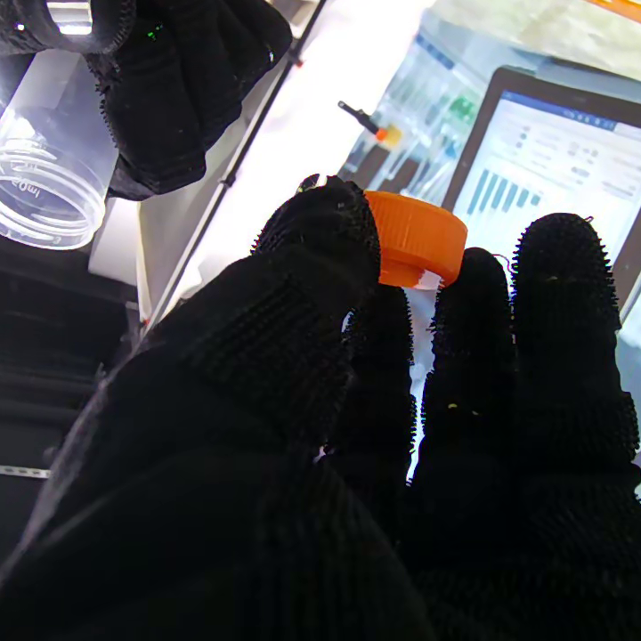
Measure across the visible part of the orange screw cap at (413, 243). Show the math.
Actual size ≈ 2.4 cm
Edges: (409, 288), (417, 199)
Apparent size = sqrt((417 - 409)^2 + (288 - 199)^2) = 89 px
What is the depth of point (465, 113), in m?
0.915
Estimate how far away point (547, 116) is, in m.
0.777
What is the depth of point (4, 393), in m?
2.500
